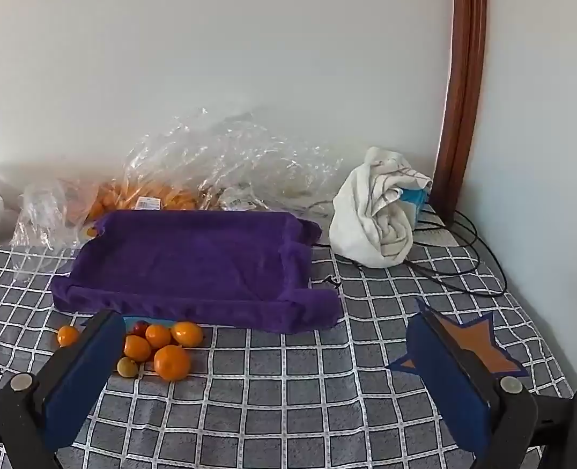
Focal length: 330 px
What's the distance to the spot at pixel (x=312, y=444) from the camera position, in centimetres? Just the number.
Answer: 28.3
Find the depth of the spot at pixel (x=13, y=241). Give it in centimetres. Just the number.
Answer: 46.1
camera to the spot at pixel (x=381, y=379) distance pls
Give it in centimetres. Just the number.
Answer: 34.4
